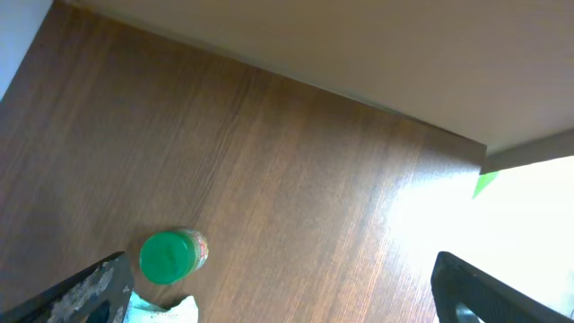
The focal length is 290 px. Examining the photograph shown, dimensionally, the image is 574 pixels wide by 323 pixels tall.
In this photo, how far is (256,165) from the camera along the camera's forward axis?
469mm

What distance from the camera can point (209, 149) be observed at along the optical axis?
1.566 ft

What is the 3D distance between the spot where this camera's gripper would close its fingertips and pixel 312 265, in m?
0.369

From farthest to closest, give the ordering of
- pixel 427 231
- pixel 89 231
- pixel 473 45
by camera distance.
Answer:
pixel 89 231
pixel 427 231
pixel 473 45

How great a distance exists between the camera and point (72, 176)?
48.5 centimetres

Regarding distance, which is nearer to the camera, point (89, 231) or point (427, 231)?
point (427, 231)

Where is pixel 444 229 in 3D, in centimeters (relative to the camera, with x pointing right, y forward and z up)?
(24.2, 43.8, -10.4)

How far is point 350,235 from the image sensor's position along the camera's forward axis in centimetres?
44.4

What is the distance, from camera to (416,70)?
0.348 meters

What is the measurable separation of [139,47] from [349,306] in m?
0.555

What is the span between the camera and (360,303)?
428 millimetres

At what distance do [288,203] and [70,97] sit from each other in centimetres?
42.6

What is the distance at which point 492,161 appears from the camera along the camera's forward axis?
48.9 cm

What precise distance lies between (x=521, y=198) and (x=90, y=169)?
3.040 feet

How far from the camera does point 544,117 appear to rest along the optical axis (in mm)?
342

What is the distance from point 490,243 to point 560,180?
0.750 feet

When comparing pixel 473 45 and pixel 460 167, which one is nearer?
pixel 473 45

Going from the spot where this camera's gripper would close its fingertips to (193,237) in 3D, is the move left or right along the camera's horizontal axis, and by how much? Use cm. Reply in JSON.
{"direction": "left", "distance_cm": 12.9}

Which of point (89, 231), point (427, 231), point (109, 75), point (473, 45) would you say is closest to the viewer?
point (473, 45)

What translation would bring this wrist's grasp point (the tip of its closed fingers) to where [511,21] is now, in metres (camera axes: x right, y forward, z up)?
(0.190, 0.145, 0.150)

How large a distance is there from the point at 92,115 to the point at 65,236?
8.11 inches

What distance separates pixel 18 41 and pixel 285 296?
2.074 ft

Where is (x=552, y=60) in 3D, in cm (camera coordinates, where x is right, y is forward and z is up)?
(24.4, 26.3, 9.1)

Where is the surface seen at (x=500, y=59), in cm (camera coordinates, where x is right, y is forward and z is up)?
(21.3, 28.4, 9.9)

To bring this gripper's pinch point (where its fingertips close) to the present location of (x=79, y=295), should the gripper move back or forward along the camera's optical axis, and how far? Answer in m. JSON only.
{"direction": "back", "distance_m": 0.025}

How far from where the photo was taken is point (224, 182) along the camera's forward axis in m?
0.467

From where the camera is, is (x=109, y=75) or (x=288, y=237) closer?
(x=288, y=237)
